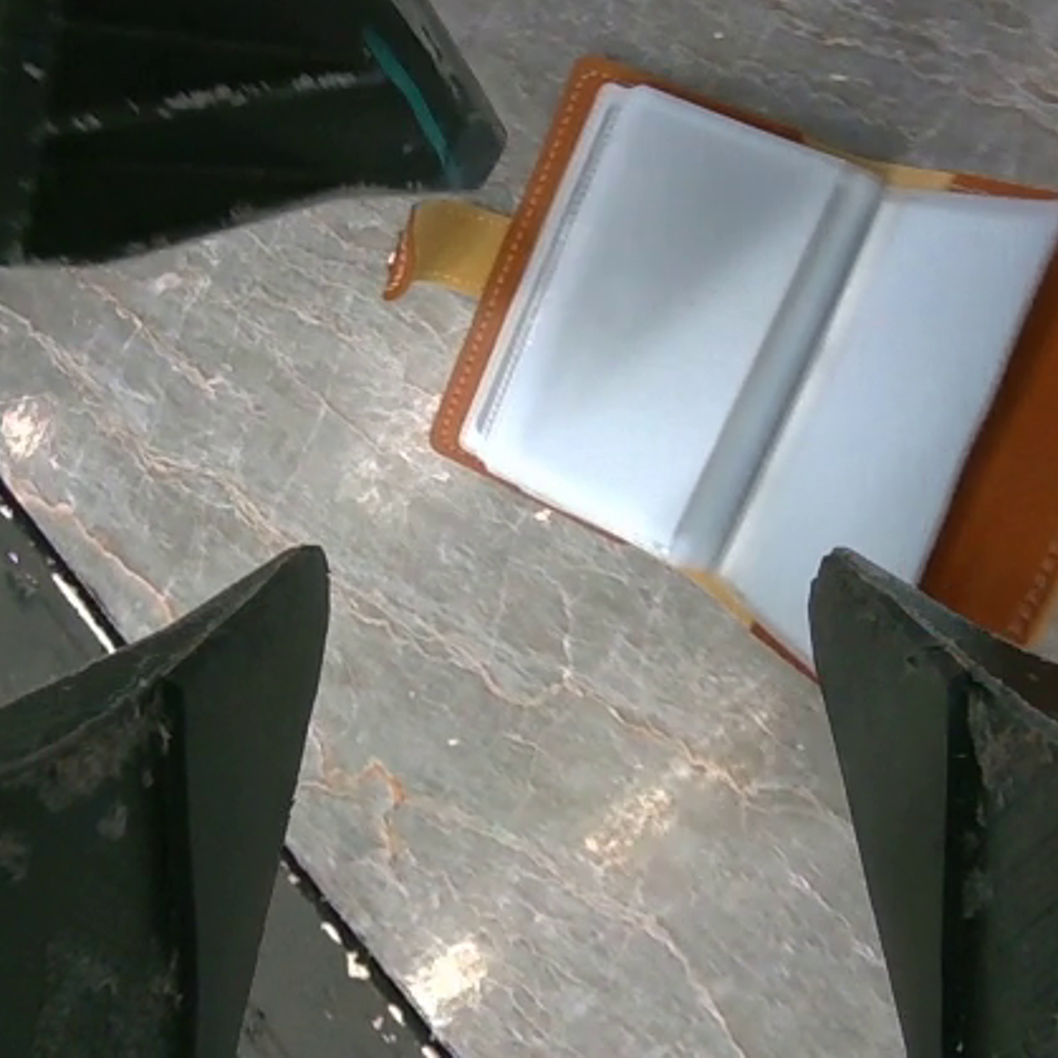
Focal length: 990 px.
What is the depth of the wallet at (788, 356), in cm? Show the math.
Physical size ≈ 10.1 cm
Opposite edges: (724, 602), (842, 155)
Apparent size = √((842 − 724)² + (602 − 155)²) = 462 px
Depth = focal length × physical size ÷ apparent size = 990 × 10.1 ÷ 462 = 21.6 cm
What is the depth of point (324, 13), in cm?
12.5
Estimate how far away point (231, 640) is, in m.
0.108
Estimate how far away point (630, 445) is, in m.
0.227
